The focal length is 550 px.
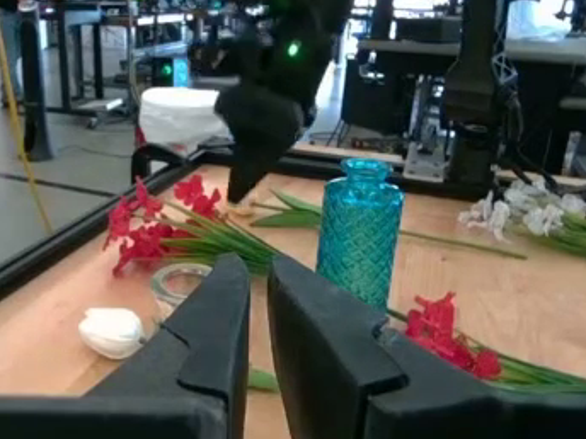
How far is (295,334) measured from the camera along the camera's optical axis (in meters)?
0.086

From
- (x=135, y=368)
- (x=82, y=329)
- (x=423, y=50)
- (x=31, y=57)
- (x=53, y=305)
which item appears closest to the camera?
(x=135, y=368)

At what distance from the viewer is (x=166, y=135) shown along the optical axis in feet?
8.170

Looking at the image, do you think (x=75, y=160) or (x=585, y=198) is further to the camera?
(x=75, y=160)

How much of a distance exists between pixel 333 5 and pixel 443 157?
446 millimetres

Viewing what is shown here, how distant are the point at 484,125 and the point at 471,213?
127 mm

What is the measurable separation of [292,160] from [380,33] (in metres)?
0.670

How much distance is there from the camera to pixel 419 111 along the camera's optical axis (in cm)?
130.8

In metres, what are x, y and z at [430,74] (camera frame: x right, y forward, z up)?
(0.288, 1.227, 0.314)

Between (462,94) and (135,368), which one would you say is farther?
(462,94)

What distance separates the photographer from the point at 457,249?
1.936ft

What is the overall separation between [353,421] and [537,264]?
1.820ft

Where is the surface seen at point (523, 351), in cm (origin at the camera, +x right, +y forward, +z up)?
(16.4, 43.4, -9.5)

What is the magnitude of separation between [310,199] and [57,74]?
4.189m

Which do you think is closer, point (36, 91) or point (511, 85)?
point (511, 85)

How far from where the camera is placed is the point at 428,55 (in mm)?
1209

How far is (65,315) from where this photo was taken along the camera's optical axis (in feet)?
1.331

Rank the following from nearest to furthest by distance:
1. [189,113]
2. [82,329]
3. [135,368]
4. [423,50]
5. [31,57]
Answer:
[135,368], [82,329], [423,50], [189,113], [31,57]

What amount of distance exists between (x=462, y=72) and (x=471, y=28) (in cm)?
5.1

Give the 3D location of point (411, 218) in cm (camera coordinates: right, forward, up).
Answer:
(13.1, 65.5, 0.2)

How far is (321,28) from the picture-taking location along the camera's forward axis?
0.417m

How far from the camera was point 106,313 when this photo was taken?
1.217 feet

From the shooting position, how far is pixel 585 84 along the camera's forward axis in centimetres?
113.4
